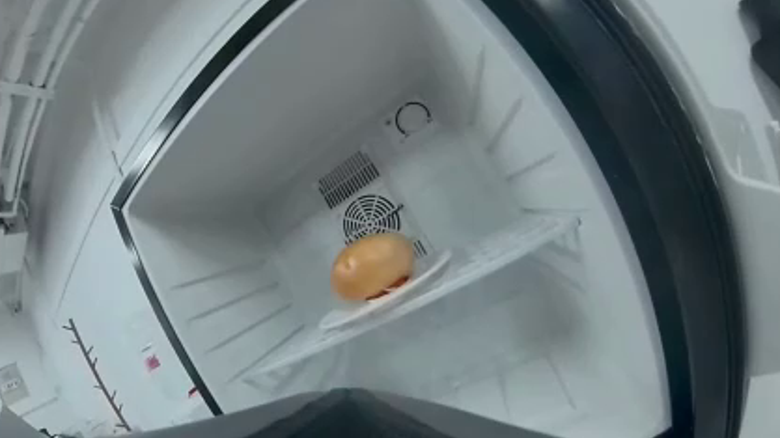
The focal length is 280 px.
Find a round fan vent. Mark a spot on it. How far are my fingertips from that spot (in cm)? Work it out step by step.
Where the fingertips would meet: pixel (338, 381), depth ≈ 10.7 cm
Round fan vent: pixel (370, 217), depth ≈ 38.0 cm
Ahead = object depth - fingertip depth = 38.0 - 10.7 = 27.3 cm
Right of the fingertips ≈ 2.7 cm
Down from the fingertips ≈ -9.7 cm
Distance = sqrt(ahead^2 + right^2 + down^2) = sqrt(27.3^2 + 2.7^2 + (-9.7)^2) = 29.1 cm
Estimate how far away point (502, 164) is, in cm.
26.7
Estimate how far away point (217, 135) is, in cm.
24.8
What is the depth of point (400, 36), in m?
0.230
